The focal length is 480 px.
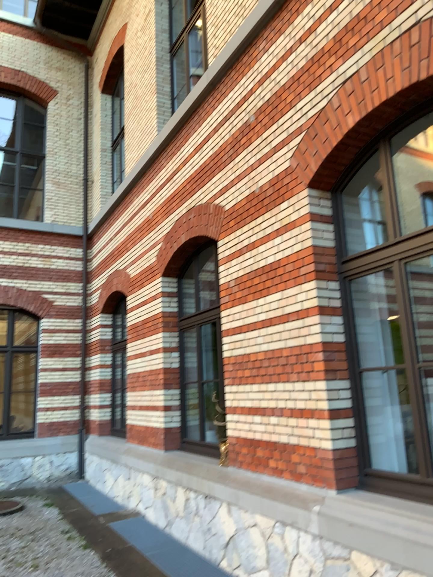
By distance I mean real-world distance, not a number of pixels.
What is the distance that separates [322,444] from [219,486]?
140 centimetres

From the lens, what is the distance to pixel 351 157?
3812mm

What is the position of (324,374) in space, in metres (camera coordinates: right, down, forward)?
(0.83, 0.70, 3.63)

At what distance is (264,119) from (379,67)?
1454 millimetres

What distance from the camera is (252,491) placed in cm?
411

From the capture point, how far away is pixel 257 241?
14.8 ft

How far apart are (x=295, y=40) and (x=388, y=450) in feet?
11.8

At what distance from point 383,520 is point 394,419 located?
1.07 m

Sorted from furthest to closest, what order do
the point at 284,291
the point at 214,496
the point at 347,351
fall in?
the point at 214,496
the point at 284,291
the point at 347,351

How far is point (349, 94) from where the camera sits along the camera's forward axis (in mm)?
3545

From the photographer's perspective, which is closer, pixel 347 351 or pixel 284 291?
pixel 347 351

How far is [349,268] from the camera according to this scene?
3834mm

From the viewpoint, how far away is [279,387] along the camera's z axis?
402 cm

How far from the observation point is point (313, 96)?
3.93 m

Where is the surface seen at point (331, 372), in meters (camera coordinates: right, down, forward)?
(0.88, 0.68, 3.63)

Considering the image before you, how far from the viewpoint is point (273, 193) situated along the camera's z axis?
4.41m

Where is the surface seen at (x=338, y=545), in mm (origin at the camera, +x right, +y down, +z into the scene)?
(818, 1754, 3178)

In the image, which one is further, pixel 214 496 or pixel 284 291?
pixel 214 496

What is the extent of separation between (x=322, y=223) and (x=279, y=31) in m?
1.96

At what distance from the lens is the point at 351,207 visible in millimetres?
4172

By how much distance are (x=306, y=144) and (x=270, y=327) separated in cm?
159

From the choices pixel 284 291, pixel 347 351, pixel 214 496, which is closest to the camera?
pixel 347 351
